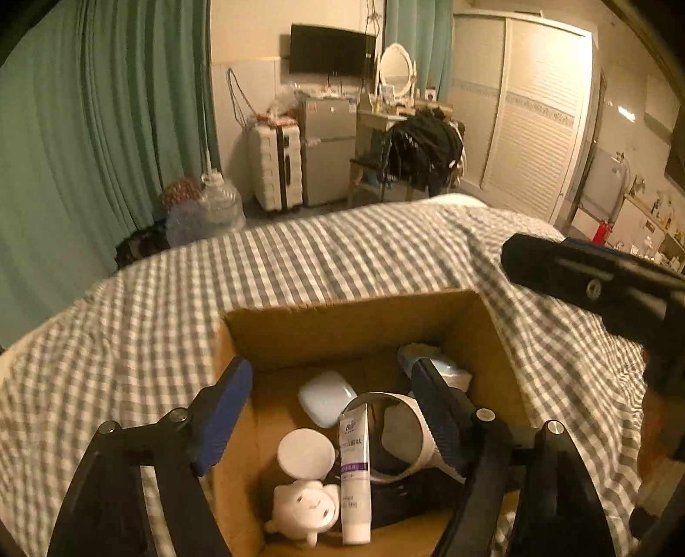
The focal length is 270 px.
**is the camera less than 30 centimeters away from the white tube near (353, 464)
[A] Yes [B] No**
A

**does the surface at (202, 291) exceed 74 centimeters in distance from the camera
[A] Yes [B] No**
B

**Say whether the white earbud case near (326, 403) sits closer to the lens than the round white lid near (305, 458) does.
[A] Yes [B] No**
B

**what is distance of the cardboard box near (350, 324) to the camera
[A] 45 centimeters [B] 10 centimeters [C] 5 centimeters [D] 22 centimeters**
D

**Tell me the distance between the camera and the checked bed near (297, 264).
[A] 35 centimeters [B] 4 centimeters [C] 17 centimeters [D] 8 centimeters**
A

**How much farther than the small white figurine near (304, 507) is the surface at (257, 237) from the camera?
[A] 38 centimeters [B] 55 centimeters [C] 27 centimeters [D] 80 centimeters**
C

